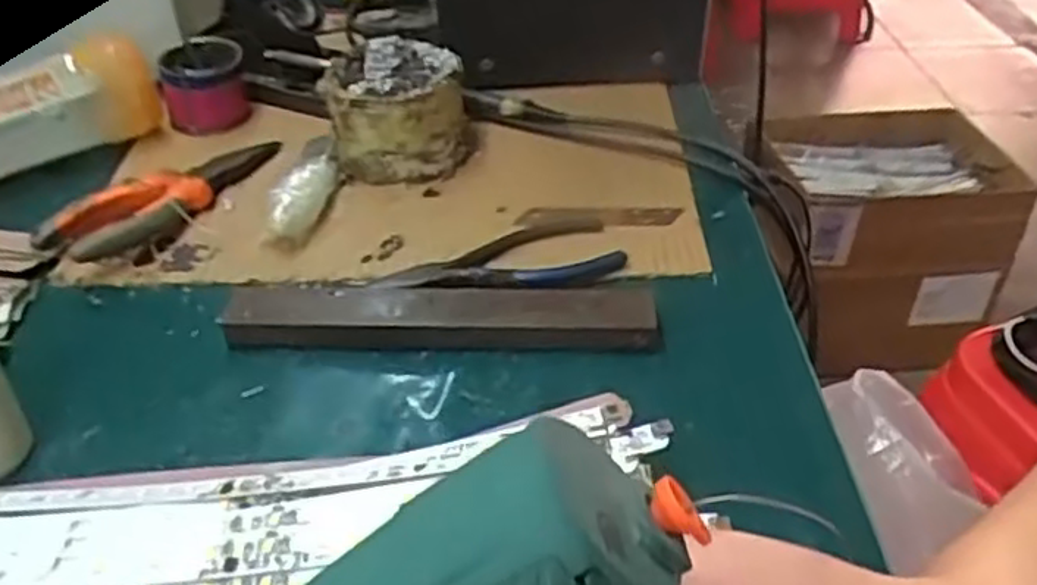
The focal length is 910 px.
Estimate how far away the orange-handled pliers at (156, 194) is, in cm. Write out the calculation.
Edges: (37, 230), (269, 159)
Physical span parallel to the image plane ≈ 14.7 cm
Apparent span = sqrt((269 - 37)^2 + (230 - 159)^2) = 243 px
Depth = focal length * physical span / apparent span = 910 * 14.7 / 243 = 55.0 cm
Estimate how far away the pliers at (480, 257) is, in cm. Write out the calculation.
Edges: (372, 280), (601, 279)
Physical span parallel to the image plane ≈ 12.2 cm
Apparent span = sqrt((601 - 372)^2 + (280 - 279)^2) = 229 px
Depth = focal length * physical span / apparent span = 910 * 12.2 / 229 = 48.5 cm
